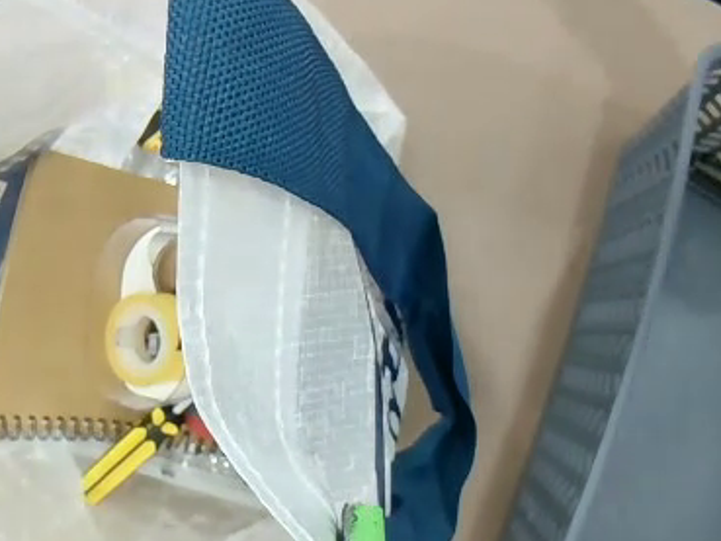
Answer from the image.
Relative to the camera, the spot at (567, 125) sits at a depth of 40.8 centimeters.
The 3D distance between the spot at (508, 360) and the spot at (567, 125) comes to 14.4 centimeters.
The distance between the lens and the spot at (487, 163) is 40.1 centimeters.
